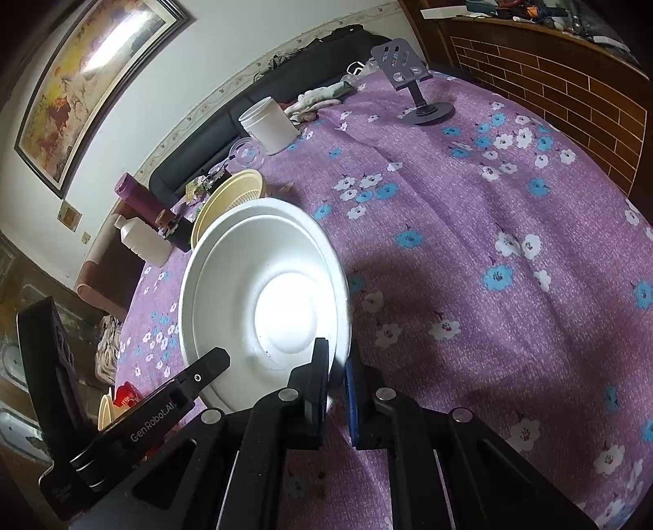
Estimate how far point <387, 110> lies from the beige bowl near <233, 196> in the physical scene. Round it. Say it as you would aloud.
twenty-nine centimetres
Between point <292, 191> and point <258, 104>, what's the distance? Round it. Say it as you would aloud.
twenty-seven centimetres
How far off is point <292, 191> from whoever took this picture? Round it. Say it as you would aloud.
thirty-four centimetres
Tell me the distance from the camera to the beige bowl near <233, 196>. Round it. Say it as you would aloud.
thirty-six centimetres
distance from camera to point <387, 110>? Round it. Say it as you would aloud.
thirty-four centimetres
Distance, point <387, 116> to point <138, 269>? Round it. Say it as you would aloud.
one hundred sixty-six centimetres
distance camera point <138, 269>
Round it. Say it as you would aloud.
one hundred twenty-seven centimetres
